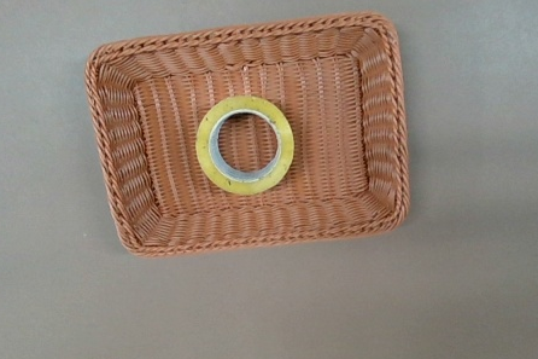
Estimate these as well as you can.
Q: A case fits the brown wicker basket seen at column 328, row 69 snugly. Would there be room to spare if the tape seen at column 240, row 181 were put in it instead?
A: yes
Q: Suppose you set the brown wicker basket seen at column 328, row 69 and the tape seen at column 240, row 181 one over the other. Which one could be fully concealed beneath the other, the tape seen at column 240, row 181 or the brown wicker basket seen at column 328, row 69?
A: the tape
